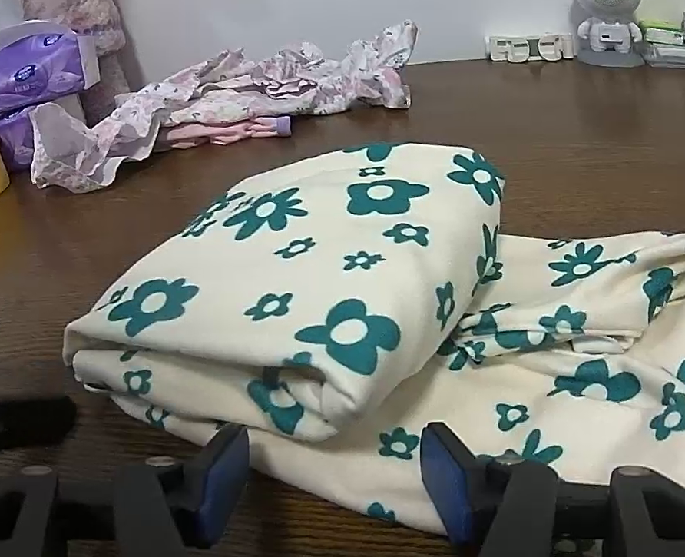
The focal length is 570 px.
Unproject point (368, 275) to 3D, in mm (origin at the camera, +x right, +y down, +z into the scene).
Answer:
(8, -1, 168)

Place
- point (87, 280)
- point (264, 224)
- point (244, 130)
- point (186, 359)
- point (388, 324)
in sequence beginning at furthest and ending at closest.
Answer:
point (244, 130) → point (87, 280) → point (264, 224) → point (186, 359) → point (388, 324)

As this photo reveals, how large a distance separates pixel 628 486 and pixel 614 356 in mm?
106

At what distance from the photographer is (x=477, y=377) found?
191 mm

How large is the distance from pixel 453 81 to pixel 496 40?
0.119 m

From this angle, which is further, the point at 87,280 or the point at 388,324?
the point at 87,280

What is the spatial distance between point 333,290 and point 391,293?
0.054ft

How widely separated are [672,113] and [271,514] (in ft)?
1.479

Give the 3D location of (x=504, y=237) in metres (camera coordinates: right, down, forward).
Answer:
(0.076, -0.019, 0.262)

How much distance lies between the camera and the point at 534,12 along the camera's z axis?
0.634 metres

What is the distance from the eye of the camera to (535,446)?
6.26 inches

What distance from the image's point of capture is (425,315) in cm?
16.7

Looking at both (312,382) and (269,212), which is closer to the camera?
(312,382)

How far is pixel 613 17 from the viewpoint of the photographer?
566mm

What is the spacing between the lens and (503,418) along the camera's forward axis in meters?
0.174

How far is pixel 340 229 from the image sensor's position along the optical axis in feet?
0.621

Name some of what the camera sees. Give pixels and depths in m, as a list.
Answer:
- flowered garment (335, 307): 0.160 m
- brown worktop (681, 146): 0.355 m

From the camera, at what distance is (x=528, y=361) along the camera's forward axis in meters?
0.188
